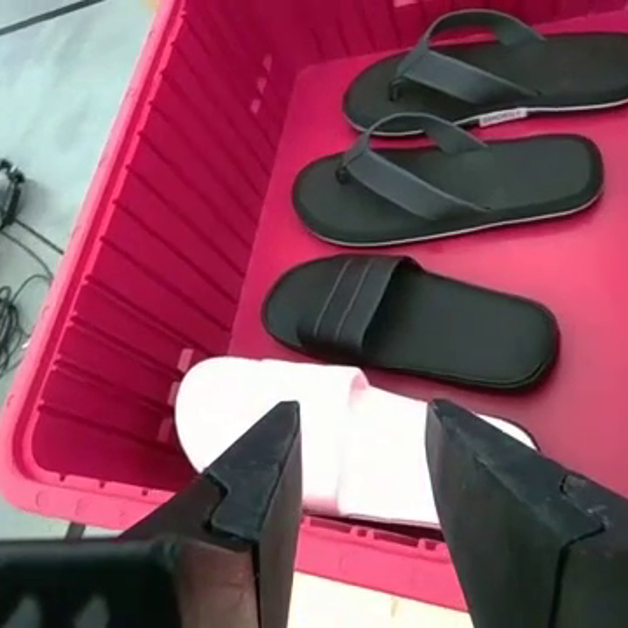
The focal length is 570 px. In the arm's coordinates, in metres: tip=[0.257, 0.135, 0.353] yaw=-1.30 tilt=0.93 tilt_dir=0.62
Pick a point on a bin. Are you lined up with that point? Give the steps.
Bin: at (447, 358)
Spot straight below the gripper: (544, 570)
Error right in the picture ≈ -0.041 m
Error up in the picture ≈ 0.156 m
Picture right, in the arm's axes = (cos(yaw), sin(yaw)) = (cos(-1.30), sin(-1.30)) = (0.267, -0.964)
Picture up, in the arm's axes = (-sin(yaw), cos(yaw)) = (0.964, 0.267)
Move = error right × picture right + error up × picture up = -0.041 × (0.267, -0.964) + 0.156 × (0.964, 0.267) = (0.139, 0.081) m
Target = tip + move = (0.257, 0.135) + (0.139, 0.081) = (0.396, 0.216) m
Distance to move = √(0.139² + 0.081²) = 0.161 m
Lined up (within 0.02 m)? 0.161 ≥ 0.02, so no
